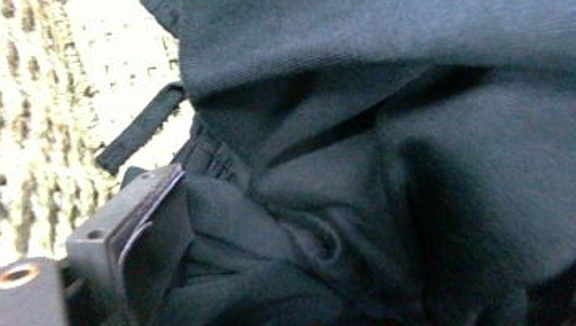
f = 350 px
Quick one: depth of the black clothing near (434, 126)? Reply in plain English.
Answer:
The camera is separated from the black clothing near (434, 126) by 8.1 centimetres.
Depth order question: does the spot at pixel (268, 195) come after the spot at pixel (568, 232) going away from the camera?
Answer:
Yes.
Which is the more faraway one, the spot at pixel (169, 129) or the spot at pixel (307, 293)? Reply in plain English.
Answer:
Of the spot at pixel (169, 129) and the spot at pixel (307, 293), the camera is farther from the spot at pixel (169, 129).
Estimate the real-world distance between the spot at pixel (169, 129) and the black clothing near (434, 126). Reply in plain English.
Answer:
The black clothing near (434, 126) lies at a distance from the spot at pixel (169, 129) of about 10.7 centimetres.
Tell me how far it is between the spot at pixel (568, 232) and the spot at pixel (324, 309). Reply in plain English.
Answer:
As the crow flies, the spot at pixel (568, 232) to the spot at pixel (324, 309) is 6.1 centimetres.
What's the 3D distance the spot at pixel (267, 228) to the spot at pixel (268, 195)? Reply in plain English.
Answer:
Measured point to point, the spot at pixel (267, 228) and the spot at pixel (268, 195) are 1.2 centimetres apart.
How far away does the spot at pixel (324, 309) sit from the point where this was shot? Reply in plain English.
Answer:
From where the picture was taken, the spot at pixel (324, 309) is about 9.8 centimetres away.
